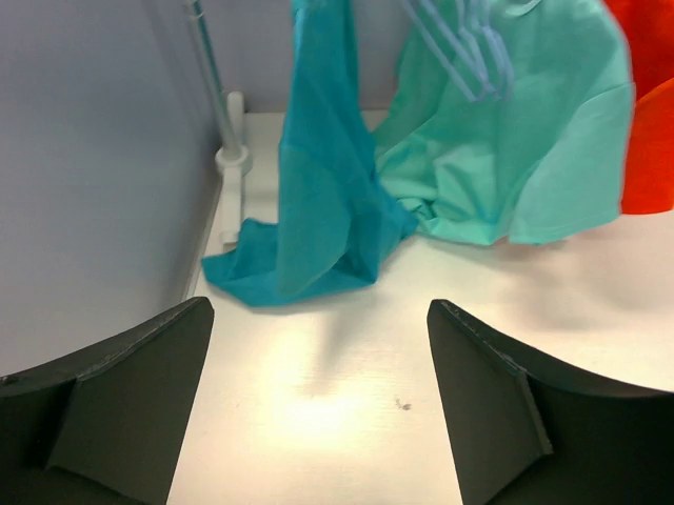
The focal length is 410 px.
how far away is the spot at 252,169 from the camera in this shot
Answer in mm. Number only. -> 723
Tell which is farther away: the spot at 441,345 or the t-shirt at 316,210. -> t-shirt at 316,210
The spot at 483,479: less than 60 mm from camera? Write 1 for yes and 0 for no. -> 0
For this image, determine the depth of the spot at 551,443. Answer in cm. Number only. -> 6.3
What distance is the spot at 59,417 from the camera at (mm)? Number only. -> 70
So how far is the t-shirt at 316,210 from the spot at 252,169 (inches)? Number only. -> 15.1
